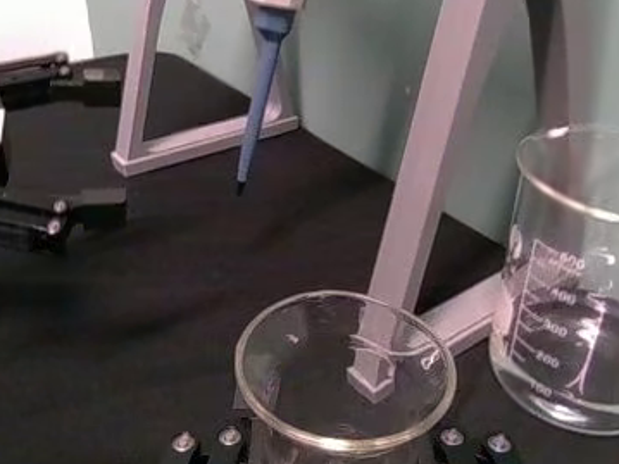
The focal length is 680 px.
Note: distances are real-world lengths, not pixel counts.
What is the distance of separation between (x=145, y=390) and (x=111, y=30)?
0.73 m

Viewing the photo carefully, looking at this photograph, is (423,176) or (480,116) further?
(480,116)

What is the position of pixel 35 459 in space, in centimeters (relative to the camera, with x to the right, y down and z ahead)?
(-11.8, 9.8, 30.1)

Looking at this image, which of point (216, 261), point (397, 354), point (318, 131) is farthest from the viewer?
point (318, 131)

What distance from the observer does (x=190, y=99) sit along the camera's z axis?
65.9 centimetres

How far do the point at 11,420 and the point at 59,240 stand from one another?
0.331ft

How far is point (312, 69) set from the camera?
56.4 centimetres

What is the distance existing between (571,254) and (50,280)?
29.1 centimetres

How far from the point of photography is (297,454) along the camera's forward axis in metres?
0.14

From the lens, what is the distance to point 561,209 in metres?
0.27

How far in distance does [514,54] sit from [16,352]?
1.057 ft

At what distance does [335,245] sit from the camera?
1.451 feet

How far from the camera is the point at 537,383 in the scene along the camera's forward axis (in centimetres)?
31.6

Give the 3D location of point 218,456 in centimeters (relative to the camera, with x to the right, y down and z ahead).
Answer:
(-1.8, 4.4, 13.8)

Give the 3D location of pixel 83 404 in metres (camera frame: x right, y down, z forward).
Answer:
(-0.107, 0.081, 0.327)

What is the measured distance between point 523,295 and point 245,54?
17.15 inches

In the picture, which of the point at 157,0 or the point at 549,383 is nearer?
the point at 549,383

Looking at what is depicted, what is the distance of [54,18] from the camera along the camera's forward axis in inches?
38.11

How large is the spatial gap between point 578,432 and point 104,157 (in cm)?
39.2

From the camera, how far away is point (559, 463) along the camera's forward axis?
1.003ft

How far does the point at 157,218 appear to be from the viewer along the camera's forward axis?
1.529ft

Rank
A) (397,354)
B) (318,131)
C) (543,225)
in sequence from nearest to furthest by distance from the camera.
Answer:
1. (397,354)
2. (543,225)
3. (318,131)

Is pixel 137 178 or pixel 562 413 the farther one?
pixel 137 178
